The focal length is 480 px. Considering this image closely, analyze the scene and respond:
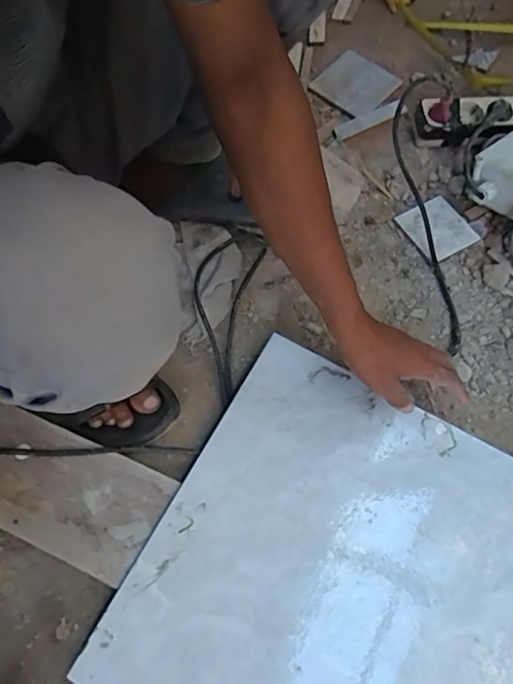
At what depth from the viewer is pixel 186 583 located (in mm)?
475

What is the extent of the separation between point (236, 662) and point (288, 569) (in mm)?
94

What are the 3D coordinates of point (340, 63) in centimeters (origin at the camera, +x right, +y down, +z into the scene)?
(14.2, -47.0, 81.1)

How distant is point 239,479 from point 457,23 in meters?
0.894

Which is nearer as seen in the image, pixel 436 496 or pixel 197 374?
pixel 436 496

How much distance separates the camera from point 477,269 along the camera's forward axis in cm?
65.1

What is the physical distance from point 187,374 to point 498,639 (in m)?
0.425

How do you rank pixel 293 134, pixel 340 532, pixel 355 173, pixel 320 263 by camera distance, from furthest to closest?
pixel 355 173 > pixel 340 532 > pixel 320 263 > pixel 293 134

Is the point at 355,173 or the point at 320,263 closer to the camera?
the point at 320,263

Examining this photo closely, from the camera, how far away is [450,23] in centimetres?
87.3

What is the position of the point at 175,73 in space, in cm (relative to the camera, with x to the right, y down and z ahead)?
(-6.9, -23.0, 41.2)

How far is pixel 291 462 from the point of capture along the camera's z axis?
52.3 centimetres

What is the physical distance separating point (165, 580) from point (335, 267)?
1.137 feet

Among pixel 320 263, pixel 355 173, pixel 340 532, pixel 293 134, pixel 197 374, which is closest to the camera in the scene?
pixel 293 134

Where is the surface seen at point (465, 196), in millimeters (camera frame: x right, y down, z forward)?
(304, -211, 700)

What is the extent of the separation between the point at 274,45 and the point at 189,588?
48.2 cm

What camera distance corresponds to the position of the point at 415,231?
0.674m

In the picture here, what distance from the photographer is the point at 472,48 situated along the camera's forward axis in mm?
834

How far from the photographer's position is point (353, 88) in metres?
0.797

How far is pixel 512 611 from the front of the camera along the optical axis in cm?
47.0

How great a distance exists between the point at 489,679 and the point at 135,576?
13.63 inches

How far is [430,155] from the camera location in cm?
73.0
